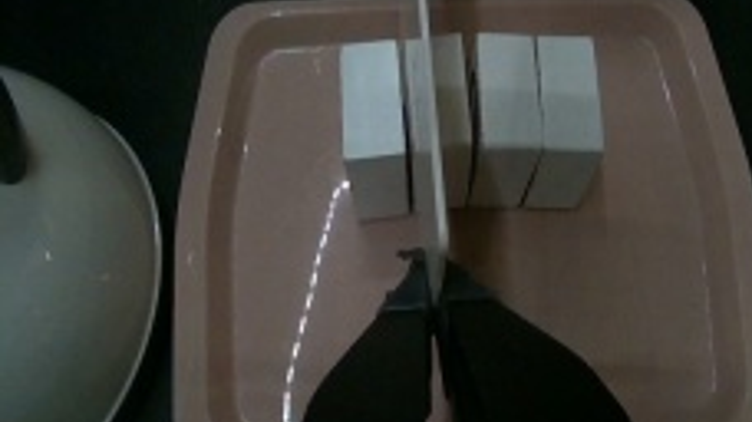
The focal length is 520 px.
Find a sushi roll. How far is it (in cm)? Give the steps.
Pixel: (529, 117)
Endpoints: (481, 119), (540, 121)
Apparent size = √((540 − 481)² + (121 − 119)²) = 59 px
Physical size ≈ 2.0 cm
Depth = focal length × physical size ÷ apparent size = 520 × 2.0 ÷ 59 = 17.6 cm
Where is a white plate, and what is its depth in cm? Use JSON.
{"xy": [51, 308], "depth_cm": 15.5}
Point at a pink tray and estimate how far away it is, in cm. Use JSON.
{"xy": [694, 275], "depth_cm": 19.7}
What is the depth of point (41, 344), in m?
0.154
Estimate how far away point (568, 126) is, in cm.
17.0
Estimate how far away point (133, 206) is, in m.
0.186
